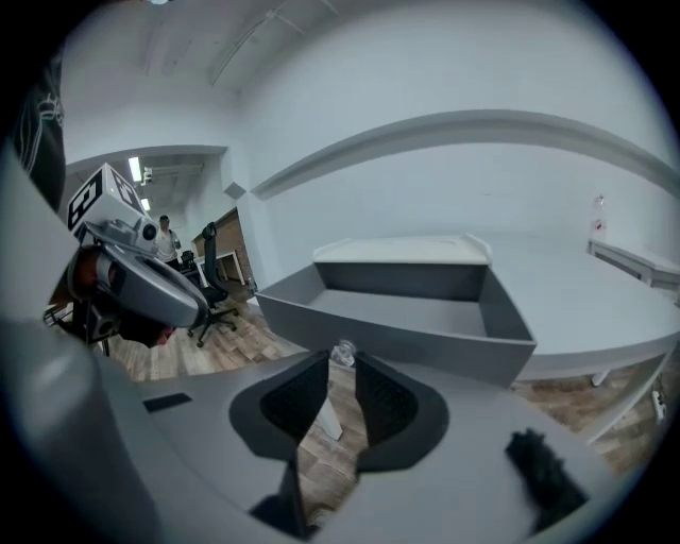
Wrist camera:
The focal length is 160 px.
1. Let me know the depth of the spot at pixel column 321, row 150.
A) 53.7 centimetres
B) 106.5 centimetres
B
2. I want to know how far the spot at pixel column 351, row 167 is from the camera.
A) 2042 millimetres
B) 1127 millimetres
B
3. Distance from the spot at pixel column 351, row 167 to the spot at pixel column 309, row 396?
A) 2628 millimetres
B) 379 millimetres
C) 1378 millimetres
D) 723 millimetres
C
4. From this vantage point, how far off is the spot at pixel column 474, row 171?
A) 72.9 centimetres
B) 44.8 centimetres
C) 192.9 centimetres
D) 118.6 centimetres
A
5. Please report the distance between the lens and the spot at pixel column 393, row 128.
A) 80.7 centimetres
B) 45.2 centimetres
A
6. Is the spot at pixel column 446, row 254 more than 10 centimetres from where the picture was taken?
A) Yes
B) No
A
